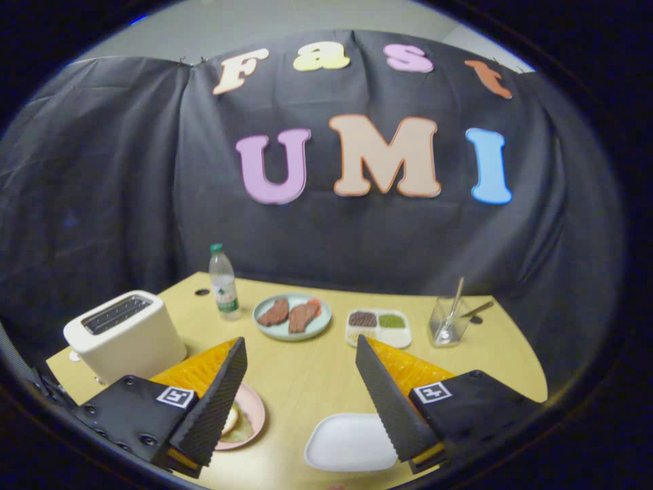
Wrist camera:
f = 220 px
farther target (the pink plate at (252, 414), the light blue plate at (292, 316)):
the light blue plate
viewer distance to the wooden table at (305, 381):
13.8 inches
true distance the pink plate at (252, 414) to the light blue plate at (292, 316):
13.0 inches
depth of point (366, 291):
31.6 inches
